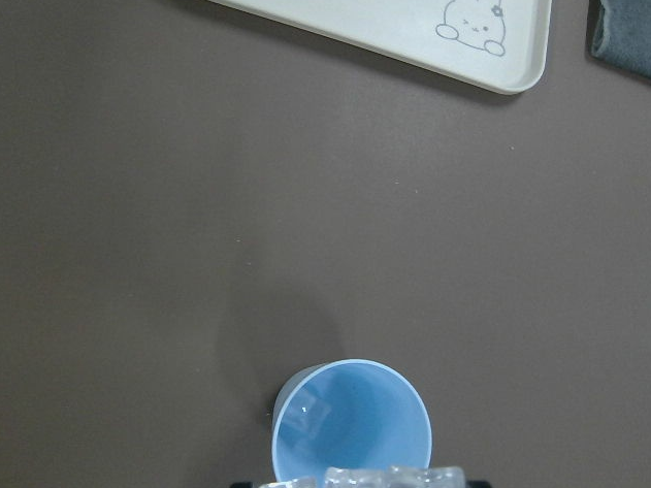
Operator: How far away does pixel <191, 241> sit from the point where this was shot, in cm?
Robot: 30.2 centimetres from the camera.
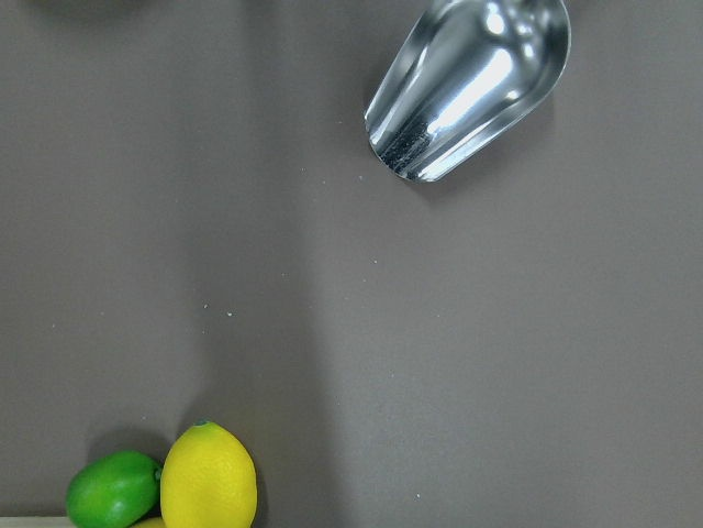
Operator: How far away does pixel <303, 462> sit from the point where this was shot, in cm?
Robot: 39.0 centimetres from the camera.
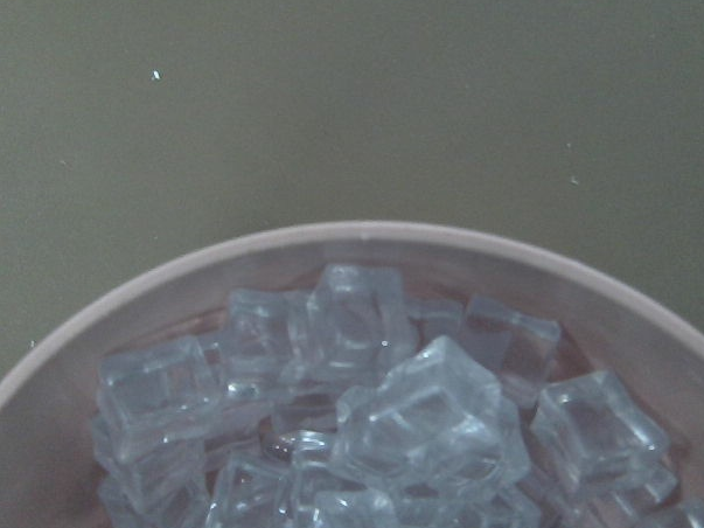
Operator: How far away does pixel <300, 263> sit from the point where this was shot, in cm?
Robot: 11.9 centimetres from the camera.
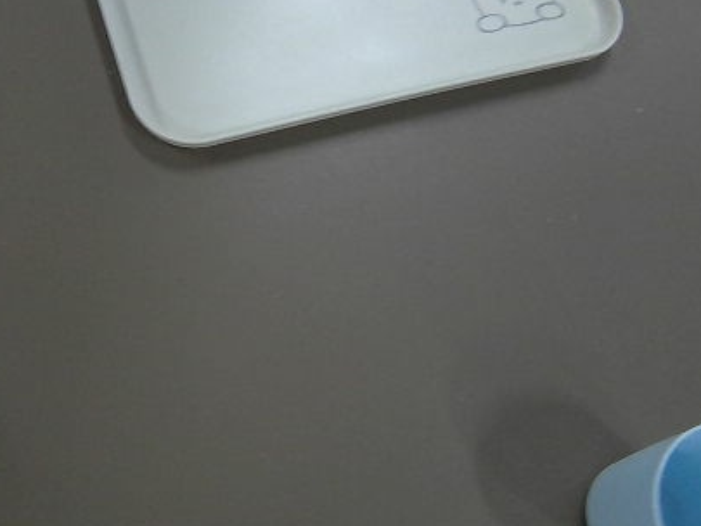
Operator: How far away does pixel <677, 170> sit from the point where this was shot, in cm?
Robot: 49.3 centimetres from the camera.
